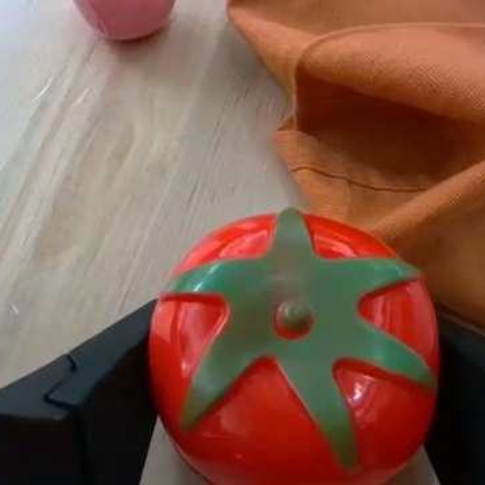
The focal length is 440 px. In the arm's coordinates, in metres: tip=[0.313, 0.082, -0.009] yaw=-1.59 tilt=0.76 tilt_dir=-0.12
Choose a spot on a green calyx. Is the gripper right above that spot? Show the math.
Green calyx: pixel (294, 288)
Where the gripper would land: (288, 322)
Error right in the image ≈ -0.005 m
Error up in the image ≈ -0.003 m
Image right, in the arm's axes = (cos(yaw), sin(yaw)) = (cos(-1.59), sin(-1.59)) = (-0.019, -1.000)
Image up, in the arm's axes = (-sin(yaw), cos(yaw)) = (1.000, -0.019)
Move = error right × image right + error up × image up = -0.005 × (-0.019, -1.000) + (-0.003) × (1.000, -0.019) = (-0.003, 0.005) m
Goal = tip + move = (0.313, 0.082) + (-0.003, 0.005) = (0.310, 0.087) m
Distance to move = √((-0.003)² + 0.005²) = 0.006 m
Lined up (within 0.02 m)? 0.006 < 0.02, so yes
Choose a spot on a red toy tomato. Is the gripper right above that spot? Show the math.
Red toy tomato: pixel (294, 352)
Where the gripper would land: (288, 322)
Error right in the image ≈ -0.006 m
Error up in the image ≈ -0.014 m
Image right, in the arm's axes = (cos(yaw), sin(yaw)) = (cos(-1.59), sin(-1.59)) = (-0.019, -1.000)
Image up, in the arm's axes = (-sin(yaw), cos(yaw)) = (1.000, -0.019)
Move = error right × image right + error up × image up = -0.006 × (-0.019, -1.000) + (-0.014) × (1.000, -0.019) = (-0.014, 0.006) m
Goal = tip + move = (0.313, 0.082) + (-0.014, 0.006) = (0.299, 0.088) m
Distance to move = √((-0.014)² + 0.006²) = 0.015 m
Lined up (within 0.02 m)? 0.015 < 0.02, so yes
